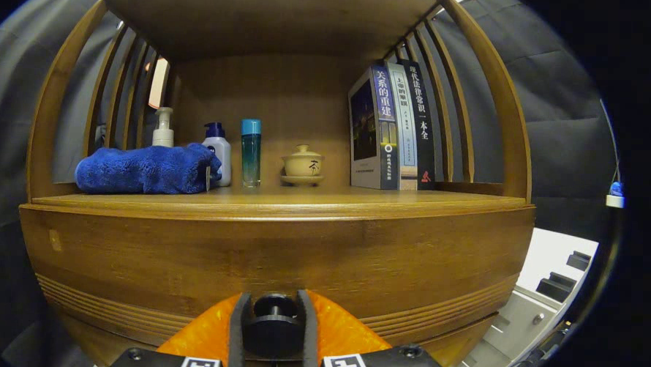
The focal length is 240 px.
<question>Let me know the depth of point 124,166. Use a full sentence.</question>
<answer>The z-distance from the camera to point 124,166 is 7.5 inches.</answer>
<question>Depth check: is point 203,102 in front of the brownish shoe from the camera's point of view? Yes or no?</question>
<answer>This photo doesn't show any brownish shoe.</answer>
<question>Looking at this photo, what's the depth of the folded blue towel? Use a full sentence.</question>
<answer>The estimated depth of the folded blue towel from the camera is 8.0 inches.</answer>
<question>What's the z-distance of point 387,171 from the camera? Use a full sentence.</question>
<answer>From the viewpoint of this photo, point 387,171 is 14.2 inches away.</answer>
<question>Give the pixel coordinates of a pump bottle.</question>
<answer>163,128</answer>
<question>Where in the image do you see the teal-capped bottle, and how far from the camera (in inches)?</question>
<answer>251,152, 17.3 inches</answer>
